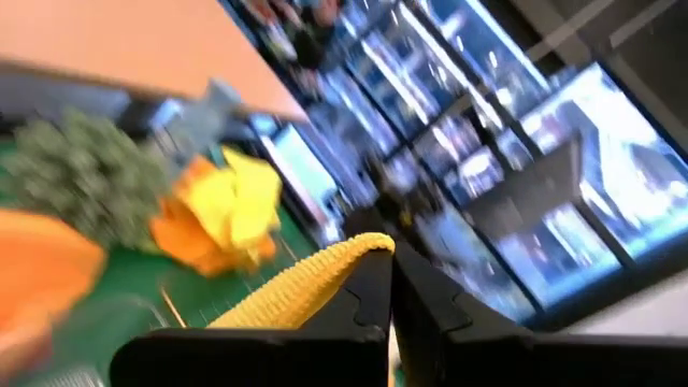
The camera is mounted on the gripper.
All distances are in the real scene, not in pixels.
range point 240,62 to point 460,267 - 1088 mm
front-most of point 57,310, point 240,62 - Point 57,310
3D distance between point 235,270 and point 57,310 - 266 mm
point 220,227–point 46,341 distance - 231 mm
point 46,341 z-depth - 329 mm
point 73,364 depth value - 335 mm
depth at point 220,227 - 516 mm
